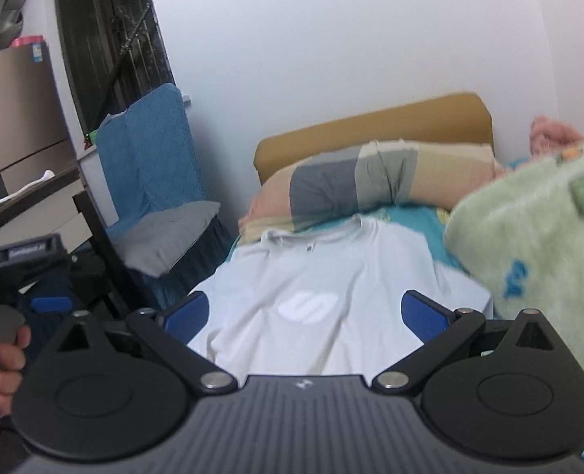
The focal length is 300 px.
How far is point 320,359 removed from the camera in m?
0.367

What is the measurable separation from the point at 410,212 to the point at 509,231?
1.080 feet

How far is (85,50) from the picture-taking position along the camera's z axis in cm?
123.2

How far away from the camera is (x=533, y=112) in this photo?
77.9cm

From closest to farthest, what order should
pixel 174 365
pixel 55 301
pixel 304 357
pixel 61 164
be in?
pixel 174 365
pixel 55 301
pixel 304 357
pixel 61 164

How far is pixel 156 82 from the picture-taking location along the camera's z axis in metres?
1.246

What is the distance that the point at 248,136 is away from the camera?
1.161 metres

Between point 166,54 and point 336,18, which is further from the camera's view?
point 166,54

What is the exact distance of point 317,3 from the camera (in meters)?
0.833

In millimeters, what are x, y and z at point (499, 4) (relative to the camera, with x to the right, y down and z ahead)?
(729, -822, 627)

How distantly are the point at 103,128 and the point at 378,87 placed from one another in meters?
1.337

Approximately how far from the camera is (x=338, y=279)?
20.22 inches

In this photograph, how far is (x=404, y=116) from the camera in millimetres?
876

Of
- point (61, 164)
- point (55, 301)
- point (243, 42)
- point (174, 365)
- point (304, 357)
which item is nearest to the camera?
point (174, 365)

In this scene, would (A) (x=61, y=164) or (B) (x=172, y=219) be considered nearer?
(B) (x=172, y=219)

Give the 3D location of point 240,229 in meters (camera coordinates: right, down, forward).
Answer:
(-0.133, -0.018, 0.774)

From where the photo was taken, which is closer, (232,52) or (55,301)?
(55,301)

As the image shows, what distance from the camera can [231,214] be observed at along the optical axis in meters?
1.364

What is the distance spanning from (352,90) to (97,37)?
59.07 inches

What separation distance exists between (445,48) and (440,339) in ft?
3.619

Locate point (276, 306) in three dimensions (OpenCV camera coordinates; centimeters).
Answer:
(-2.7, 11.7, 50.1)

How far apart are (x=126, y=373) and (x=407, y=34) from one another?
3.711 feet

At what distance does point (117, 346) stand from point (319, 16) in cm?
113.9
